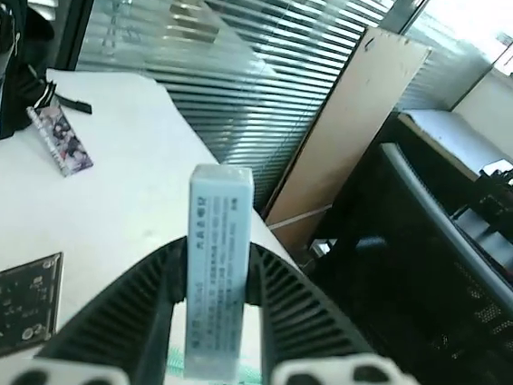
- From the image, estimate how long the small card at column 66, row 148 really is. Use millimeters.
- 106 mm, roughly.
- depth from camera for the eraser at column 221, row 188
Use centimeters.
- Close to 11.2 cm.
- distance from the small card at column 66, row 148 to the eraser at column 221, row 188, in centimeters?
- About 52.2 cm apart.
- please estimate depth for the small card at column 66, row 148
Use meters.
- 0.578 m, roughly.
